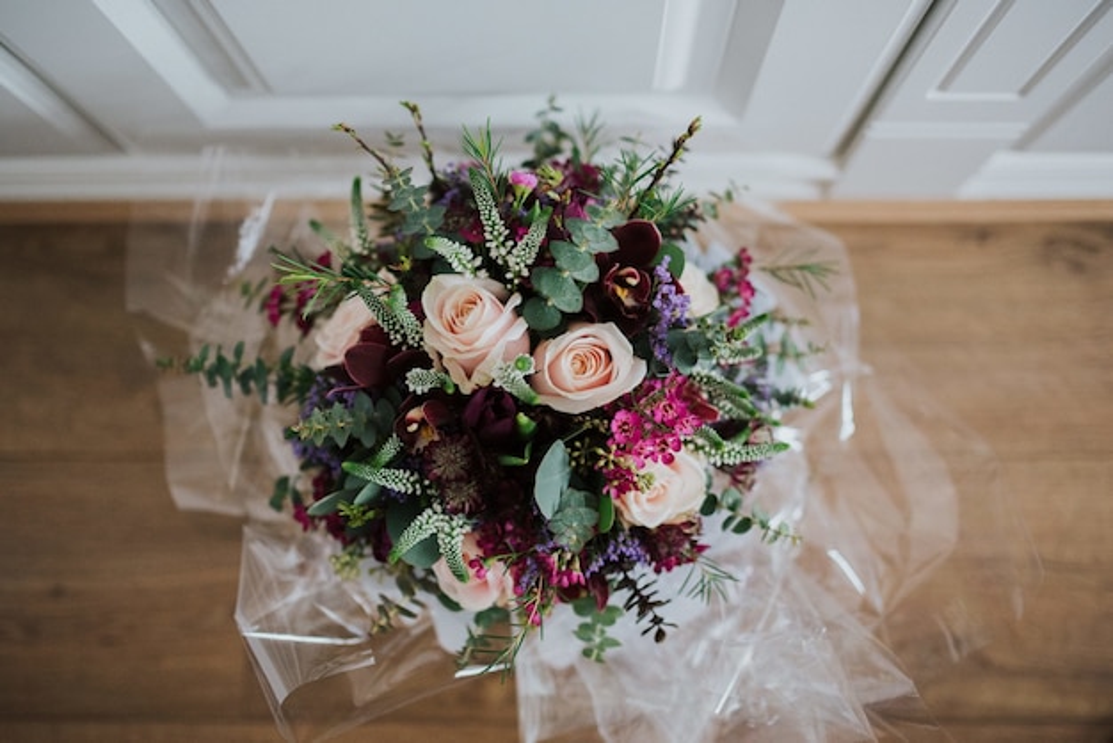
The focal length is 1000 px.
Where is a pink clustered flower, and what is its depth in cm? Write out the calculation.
Location: (651, 429)
Edges: (605, 489), (690, 383)
Size in the image = √((690 − 605)² + (489 − 383)²) = 136 px
True size ≈ 6.9 cm
Depth = focal length × true size / size in the image = 1000 × 6.9 / 136 = 50.7 cm
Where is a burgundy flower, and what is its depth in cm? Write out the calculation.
Location: (626, 278)
Edges: (614, 322), (642, 219)
Size in the image = √((642 − 614)² + (322 − 219)²) = 107 px
True size ≈ 5.4 cm
Depth = focal length × true size / size in the image = 1000 × 5.4 / 107 = 50.5 cm
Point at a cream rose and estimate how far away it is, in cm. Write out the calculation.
Location: (472, 327)
Edges: (443, 274), (489, 383)
Size in the image = √((489 − 443)² + (383 − 274)²) = 118 px
True size ≈ 5.7 cm
Depth = focal length × true size / size in the image = 1000 × 5.7 / 118 = 48.3 cm
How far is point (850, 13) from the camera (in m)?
0.629
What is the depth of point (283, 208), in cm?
71.7
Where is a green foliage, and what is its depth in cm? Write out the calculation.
Location: (248, 374)
Edges: (160, 359), (312, 384)
Size in the image = √((312 − 160)² + (384 − 359)²) = 154 px
True size ≈ 9.7 cm
Depth = focal length × true size / size in the image = 1000 × 9.7 / 154 = 63.0 cm
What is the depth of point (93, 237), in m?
0.849
